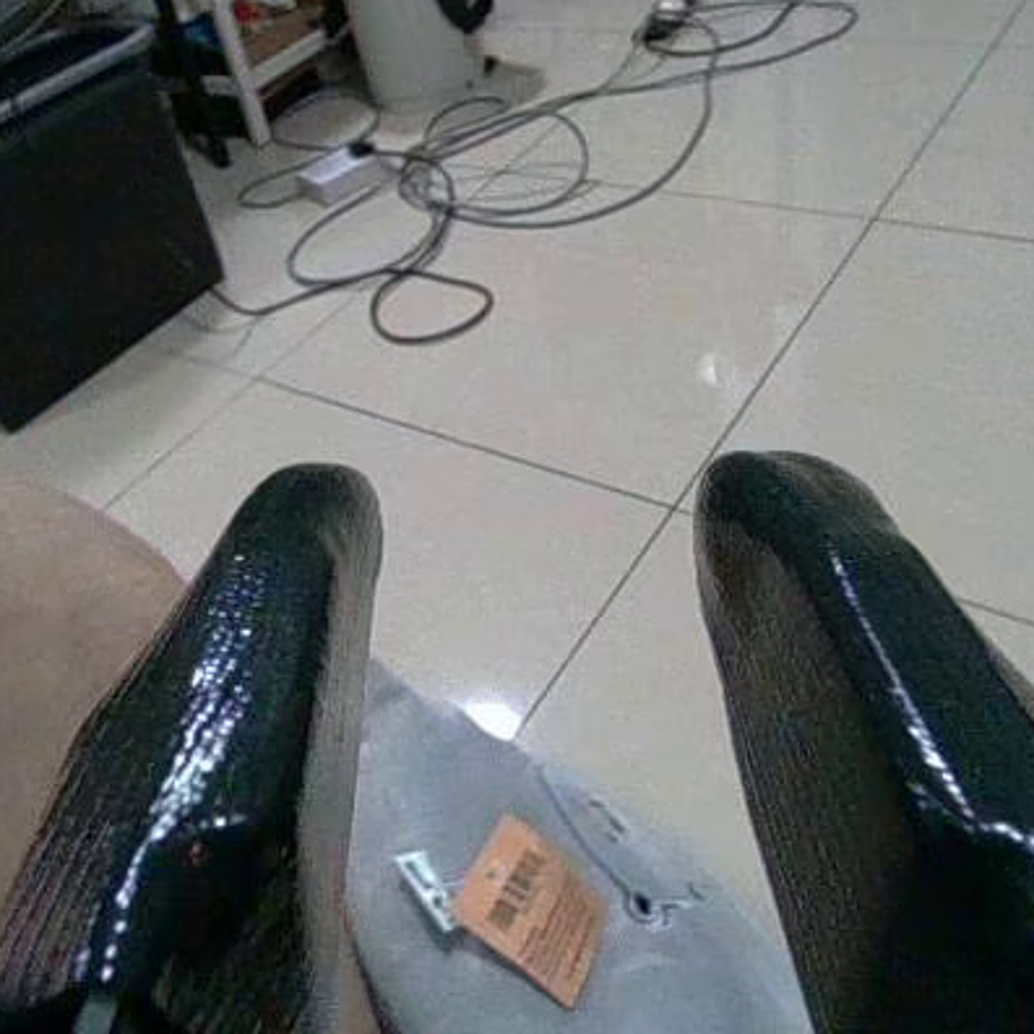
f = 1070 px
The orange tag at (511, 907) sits 14 inches from the camera.
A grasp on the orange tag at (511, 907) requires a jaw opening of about 2 inches.
